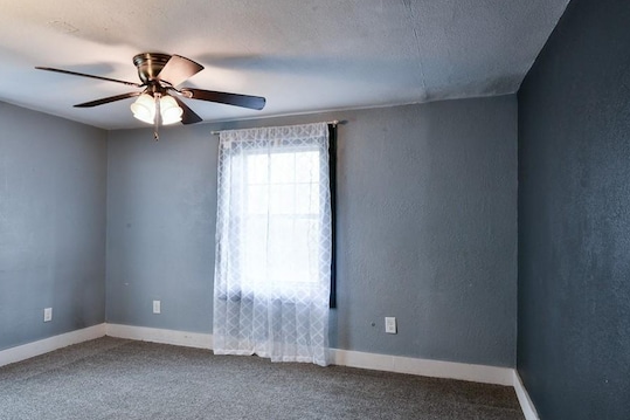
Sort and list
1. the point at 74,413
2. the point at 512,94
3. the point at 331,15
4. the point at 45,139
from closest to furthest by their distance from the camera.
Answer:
the point at 331,15 < the point at 74,413 < the point at 512,94 < the point at 45,139

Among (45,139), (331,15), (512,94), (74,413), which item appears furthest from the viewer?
(45,139)

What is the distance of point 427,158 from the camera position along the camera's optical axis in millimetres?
3201

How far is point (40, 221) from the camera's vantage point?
3.50 metres

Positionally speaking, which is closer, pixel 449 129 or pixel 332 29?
pixel 332 29

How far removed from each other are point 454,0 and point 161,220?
325 centimetres

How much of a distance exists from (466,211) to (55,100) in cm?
337

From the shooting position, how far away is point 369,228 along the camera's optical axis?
3.33 metres

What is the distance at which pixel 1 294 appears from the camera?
3.18 meters

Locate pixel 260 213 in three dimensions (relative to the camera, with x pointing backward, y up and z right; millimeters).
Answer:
(-3553, -31, -495)

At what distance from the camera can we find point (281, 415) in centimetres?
245

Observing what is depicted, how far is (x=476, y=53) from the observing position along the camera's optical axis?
2300 mm

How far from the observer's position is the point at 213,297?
3.76 m

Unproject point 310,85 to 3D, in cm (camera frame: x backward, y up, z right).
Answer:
(-283, 88, -4)

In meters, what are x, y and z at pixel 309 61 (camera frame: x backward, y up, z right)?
(-2.38, 0.89, -0.04)

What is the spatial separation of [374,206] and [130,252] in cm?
258

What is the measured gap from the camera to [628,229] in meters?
1.22

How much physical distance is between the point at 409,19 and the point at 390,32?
0.14 metres

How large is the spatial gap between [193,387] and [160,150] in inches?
91.6

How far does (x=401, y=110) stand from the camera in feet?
10.8

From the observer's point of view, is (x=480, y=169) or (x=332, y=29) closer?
(x=332, y=29)

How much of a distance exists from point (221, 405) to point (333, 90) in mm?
2293
